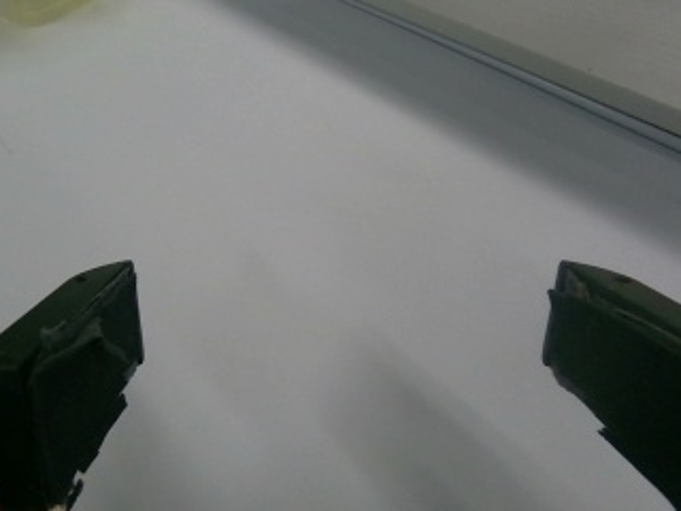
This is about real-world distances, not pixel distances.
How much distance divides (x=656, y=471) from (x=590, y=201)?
125 millimetres

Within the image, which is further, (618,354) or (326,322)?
(326,322)

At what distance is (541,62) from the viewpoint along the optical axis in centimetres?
20.4

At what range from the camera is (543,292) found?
0.524 ft

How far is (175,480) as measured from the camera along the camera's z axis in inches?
5.31

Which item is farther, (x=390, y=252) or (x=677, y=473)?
(x=390, y=252)

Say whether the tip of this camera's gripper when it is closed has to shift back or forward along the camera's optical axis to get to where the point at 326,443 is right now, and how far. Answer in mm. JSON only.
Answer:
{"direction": "forward", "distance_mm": 26}

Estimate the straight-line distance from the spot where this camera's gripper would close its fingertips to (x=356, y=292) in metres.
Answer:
0.053

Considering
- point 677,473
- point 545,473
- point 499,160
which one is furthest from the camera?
point 499,160

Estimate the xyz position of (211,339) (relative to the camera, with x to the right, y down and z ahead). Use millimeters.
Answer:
(-46, 30, 159)

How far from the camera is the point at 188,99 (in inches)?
9.12

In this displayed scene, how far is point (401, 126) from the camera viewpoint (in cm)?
20.8

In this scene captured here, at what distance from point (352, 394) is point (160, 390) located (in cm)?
6.4

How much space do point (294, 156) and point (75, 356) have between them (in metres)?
0.150

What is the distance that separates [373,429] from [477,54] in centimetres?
17.7

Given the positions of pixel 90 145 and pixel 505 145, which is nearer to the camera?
pixel 505 145

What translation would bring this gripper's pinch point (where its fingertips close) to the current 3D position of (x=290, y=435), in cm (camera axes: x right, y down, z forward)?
(-1.5, 4.7, 2.8)

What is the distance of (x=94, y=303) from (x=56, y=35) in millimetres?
284

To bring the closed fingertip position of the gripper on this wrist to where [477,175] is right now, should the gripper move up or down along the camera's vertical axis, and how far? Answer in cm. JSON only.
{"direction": "up", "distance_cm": 4.0}

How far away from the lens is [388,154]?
0.200 m

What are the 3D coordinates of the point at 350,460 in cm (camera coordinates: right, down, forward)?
(0.3, 6.0, 13.5)

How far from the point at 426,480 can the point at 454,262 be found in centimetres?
7.3

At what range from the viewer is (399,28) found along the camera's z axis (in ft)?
0.810

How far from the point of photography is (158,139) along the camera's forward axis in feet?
0.711

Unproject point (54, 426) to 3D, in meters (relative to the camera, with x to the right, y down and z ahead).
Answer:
(-0.040, 0.024, 0.061)

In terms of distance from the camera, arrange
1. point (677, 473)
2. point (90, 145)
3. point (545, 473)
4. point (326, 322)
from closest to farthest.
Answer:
point (677, 473)
point (545, 473)
point (326, 322)
point (90, 145)

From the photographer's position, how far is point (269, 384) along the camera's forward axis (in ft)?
0.490
